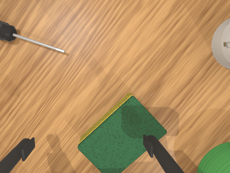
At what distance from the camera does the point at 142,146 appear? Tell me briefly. Somewhere near 17.2 cm.
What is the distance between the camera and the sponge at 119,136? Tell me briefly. About 16.9 cm from the camera.
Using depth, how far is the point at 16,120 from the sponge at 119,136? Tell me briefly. 13.5 cm or so.
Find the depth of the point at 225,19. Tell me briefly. Somewhere near 19.0 cm.
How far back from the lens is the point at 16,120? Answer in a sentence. The point at 16,120 sits about 18.2 cm away.
